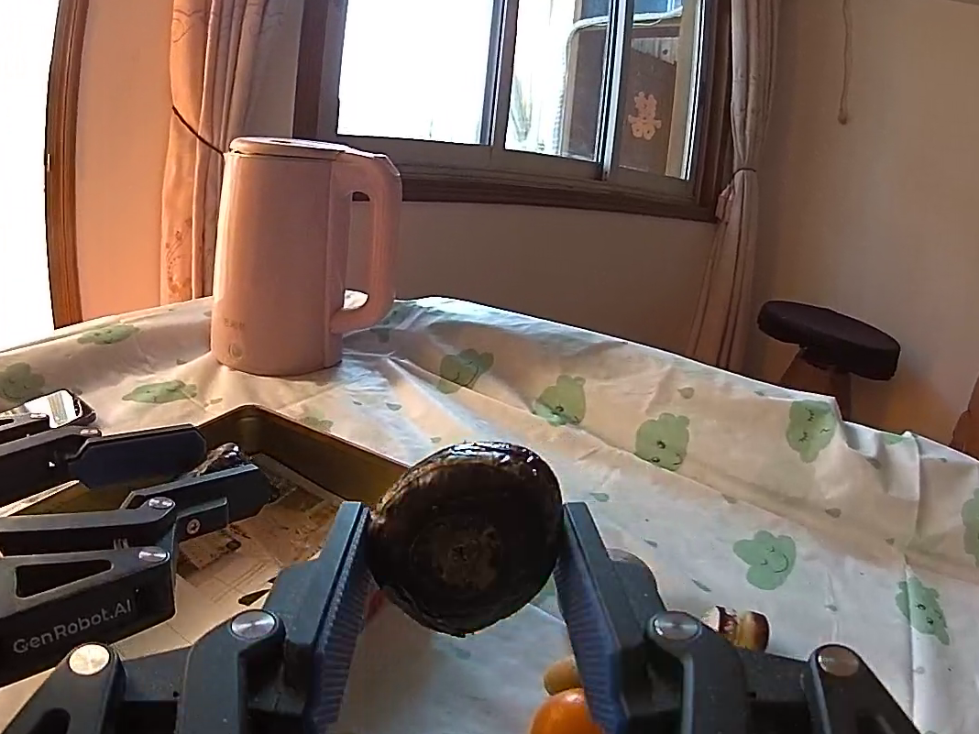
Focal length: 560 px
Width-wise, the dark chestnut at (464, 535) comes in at 4 centimetres.
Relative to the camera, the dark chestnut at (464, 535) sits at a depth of 11 centimetres.
